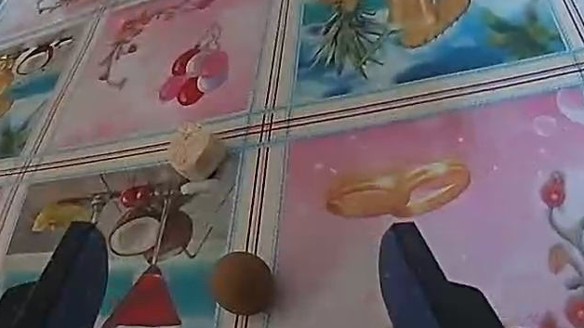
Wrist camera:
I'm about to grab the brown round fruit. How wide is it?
0.022 metres
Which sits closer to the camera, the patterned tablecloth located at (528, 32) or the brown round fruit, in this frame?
the brown round fruit
